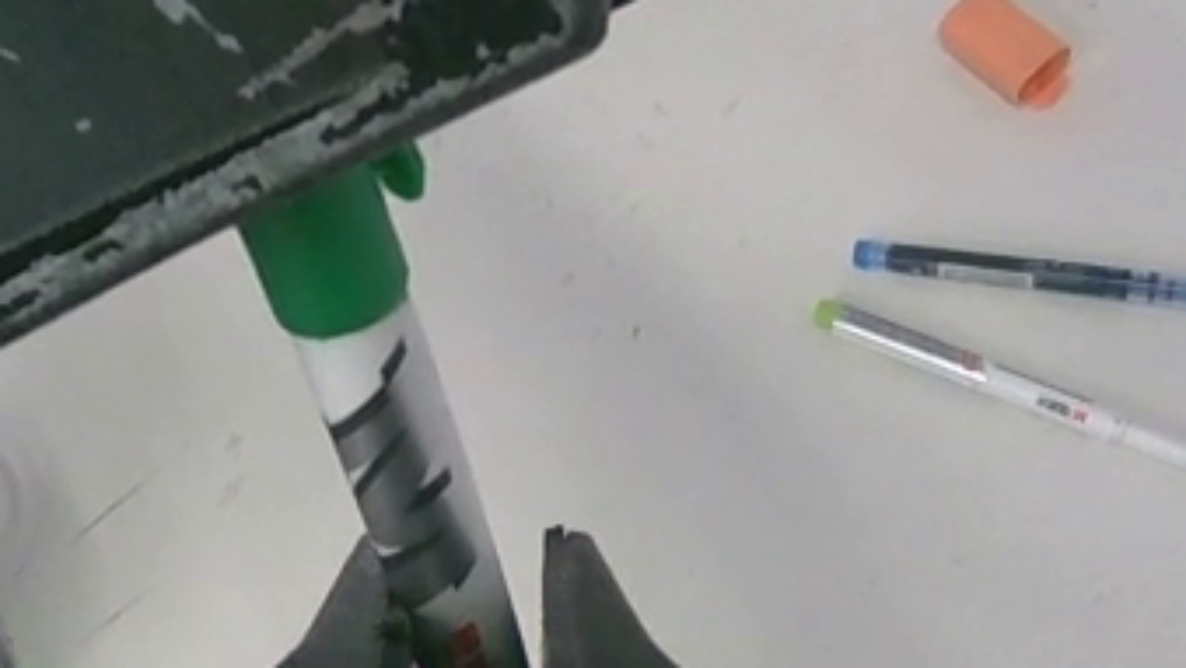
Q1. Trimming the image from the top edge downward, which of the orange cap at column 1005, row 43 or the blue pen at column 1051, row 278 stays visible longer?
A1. The blue pen.

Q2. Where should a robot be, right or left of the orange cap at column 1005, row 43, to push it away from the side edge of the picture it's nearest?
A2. Right.

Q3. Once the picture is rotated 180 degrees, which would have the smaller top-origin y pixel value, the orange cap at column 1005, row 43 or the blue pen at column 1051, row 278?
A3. The blue pen.

